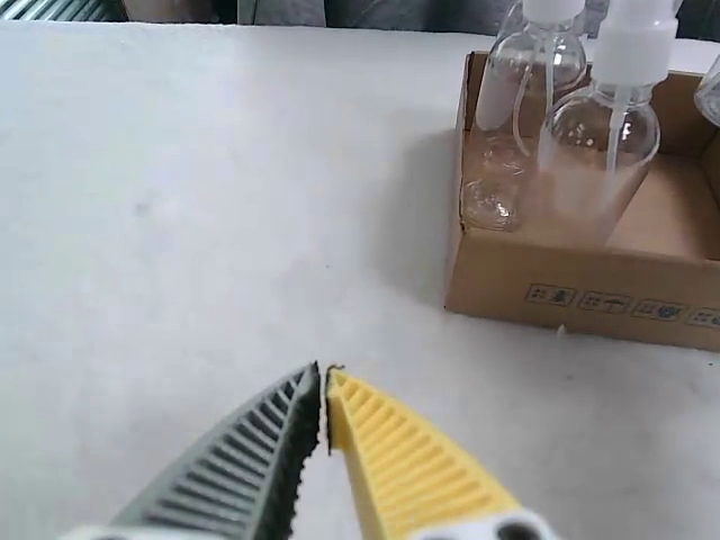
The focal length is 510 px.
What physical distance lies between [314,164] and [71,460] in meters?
0.200

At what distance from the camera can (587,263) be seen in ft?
0.655

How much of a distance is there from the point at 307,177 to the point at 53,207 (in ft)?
0.474

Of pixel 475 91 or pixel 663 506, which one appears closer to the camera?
pixel 663 506

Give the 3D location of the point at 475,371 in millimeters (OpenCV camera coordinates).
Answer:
(49, 43, 220)

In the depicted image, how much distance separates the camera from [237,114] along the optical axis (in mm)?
350

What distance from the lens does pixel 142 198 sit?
0.963ft

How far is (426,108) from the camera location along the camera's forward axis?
0.354m

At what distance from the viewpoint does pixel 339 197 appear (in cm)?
29.4

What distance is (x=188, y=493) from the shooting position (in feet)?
0.271

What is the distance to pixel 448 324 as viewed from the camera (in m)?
0.236

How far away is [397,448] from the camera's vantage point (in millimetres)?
99

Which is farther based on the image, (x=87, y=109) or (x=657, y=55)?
(x=87, y=109)

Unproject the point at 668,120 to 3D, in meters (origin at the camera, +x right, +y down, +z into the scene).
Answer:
(0.187, -0.092, 0.310)

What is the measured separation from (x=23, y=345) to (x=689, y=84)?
374 mm

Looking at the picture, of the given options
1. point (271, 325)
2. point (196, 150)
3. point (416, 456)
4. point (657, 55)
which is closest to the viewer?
point (416, 456)

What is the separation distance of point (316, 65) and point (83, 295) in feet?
0.797
